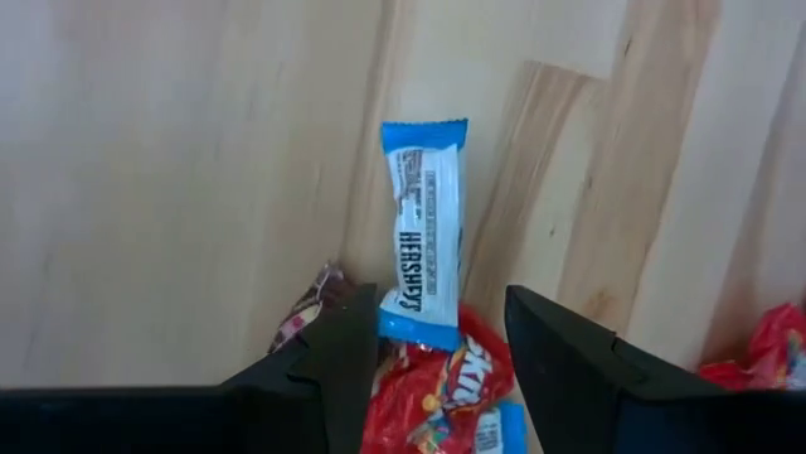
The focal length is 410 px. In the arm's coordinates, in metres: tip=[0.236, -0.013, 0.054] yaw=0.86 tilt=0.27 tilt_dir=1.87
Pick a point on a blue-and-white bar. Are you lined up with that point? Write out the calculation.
Blue-and-white bar: at (422, 233)
Where the gripper would land: (415, 267)
Error right in the image ≈ 0.003 m
Error up in the image ≈ 0.012 m
Image right, in the arm's axes = (cos(yaw), sin(yaw)) = (cos(0.86), sin(0.86)) = (0.652, 0.758)
Image up, in the arm's axes = (-sin(yaw), cos(yaw)) = (-0.758, 0.652)
Move = error right × image right + error up × image up = 0.003 × (0.652, 0.758) + 0.012 × (-0.758, 0.652) = (-0.007, 0.010) m
Target = tip + move = (0.236, -0.013) + (-0.007, 0.010) = (0.229, -0.003) m
Distance to move = √((-0.007)² + 0.010²) = 0.012 m
Lined up (within 0.02 m)? 0.012 < 0.02, so yes
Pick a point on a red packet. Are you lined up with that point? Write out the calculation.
Red packet: at (433, 397)
Where the gripper would land: (415, 267)
Error right in the image ≈ 0.006 m
Error up in the image ≈ -0.052 m
Image right, in the arm's axes = (cos(yaw), sin(yaw)) = (cos(0.86), sin(0.86)) = (0.652, 0.758)
Image up, in the arm's axes = (-sin(yaw), cos(yaw)) = (-0.758, 0.652)
Move = error right × image right + error up × image up = 0.006 × (0.652, 0.758) + (-0.052) × (-0.758, 0.652) = (0.043, -0.029) m
Target = tip + move = (0.236, -0.013) + (0.043, -0.029) = (0.279, -0.042) m
Distance to move = √(0.043² + (-0.029)²) = 0.052 m
Lined up (within 0.02 m)? 0.052 ≥ 0.02, so no
